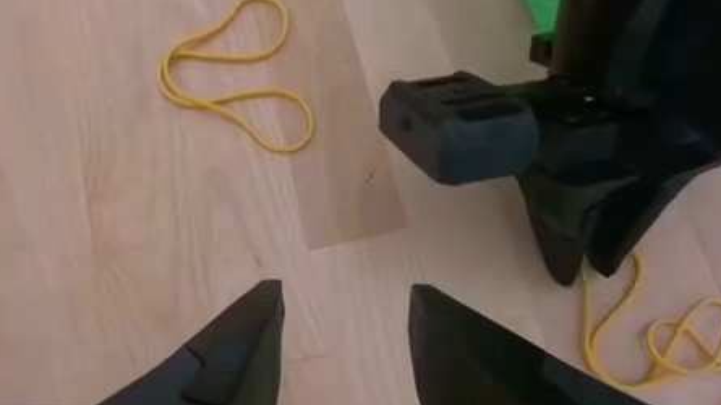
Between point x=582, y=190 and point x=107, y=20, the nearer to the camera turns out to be point x=582, y=190.
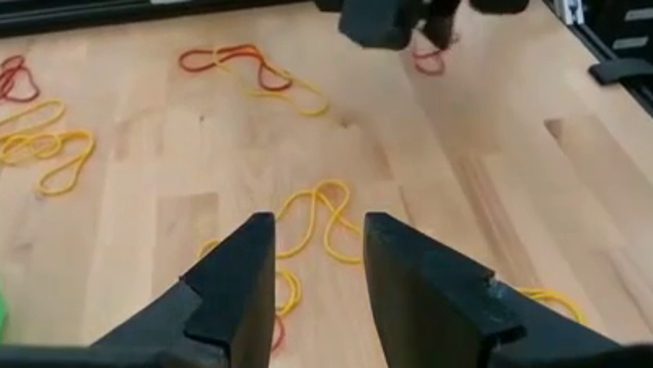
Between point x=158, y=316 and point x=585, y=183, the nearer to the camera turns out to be point x=158, y=316.
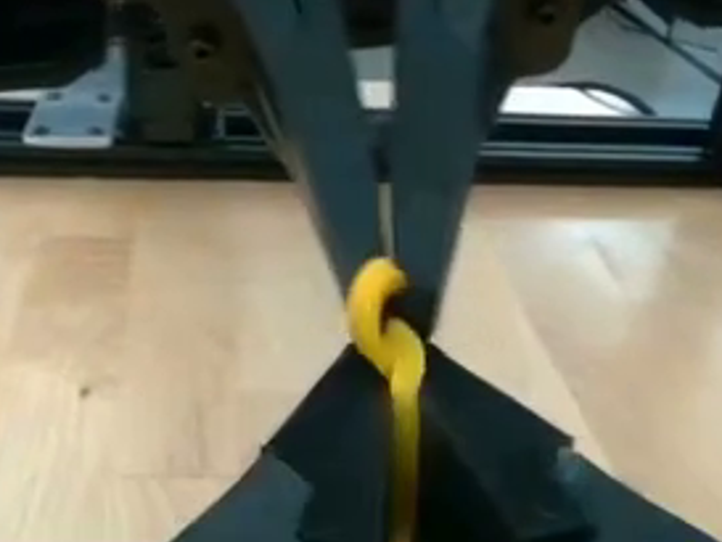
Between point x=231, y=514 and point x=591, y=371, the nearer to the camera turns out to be point x=231, y=514.
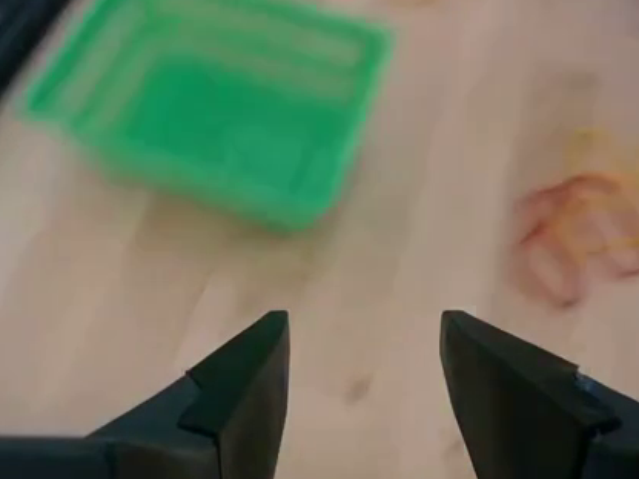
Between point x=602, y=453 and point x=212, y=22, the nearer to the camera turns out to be point x=602, y=453.
